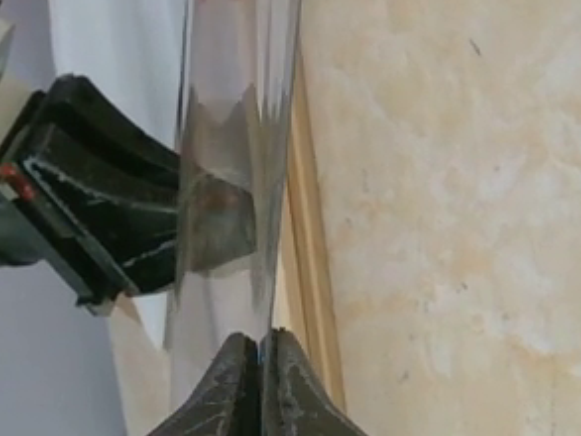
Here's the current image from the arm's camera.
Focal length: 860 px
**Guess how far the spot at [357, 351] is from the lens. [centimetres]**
39 centimetres.

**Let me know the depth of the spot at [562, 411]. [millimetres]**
273 millimetres.

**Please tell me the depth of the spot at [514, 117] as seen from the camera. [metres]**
0.27 metres.

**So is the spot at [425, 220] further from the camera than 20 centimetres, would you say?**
Yes.

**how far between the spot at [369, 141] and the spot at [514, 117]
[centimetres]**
9 centimetres.

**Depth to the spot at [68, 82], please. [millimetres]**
404 millimetres.

